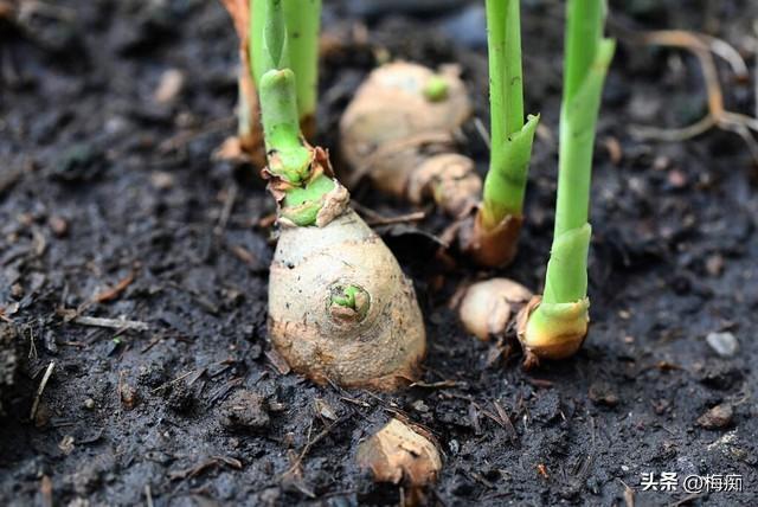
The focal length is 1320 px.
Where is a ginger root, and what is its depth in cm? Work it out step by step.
Pixel: (411, 136)
Edges: (373, 71), (456, 216)
Apparent size = √((456 − 373)² + (216 − 71)²) = 167 px
Physical size ≈ 6.0 cm
Distance from the camera = focal length × physical size / apparent size = 1320 × 6.0 / 167 = 47.4 cm
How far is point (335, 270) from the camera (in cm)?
39.3
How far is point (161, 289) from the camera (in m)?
0.432
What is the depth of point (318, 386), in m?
0.398
